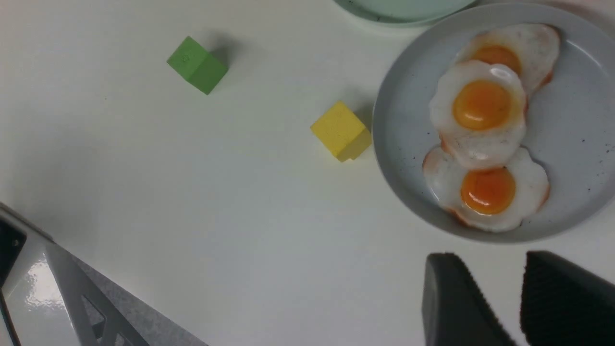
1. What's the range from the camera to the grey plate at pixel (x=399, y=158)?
35.7 centimetres
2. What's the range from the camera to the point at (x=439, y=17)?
35.5 centimetres
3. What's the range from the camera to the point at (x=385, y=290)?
34.3 centimetres
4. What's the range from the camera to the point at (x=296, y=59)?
41.6 centimetres
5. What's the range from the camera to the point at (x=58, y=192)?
48.4 centimetres
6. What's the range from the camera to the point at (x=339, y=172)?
37.6 centimetres
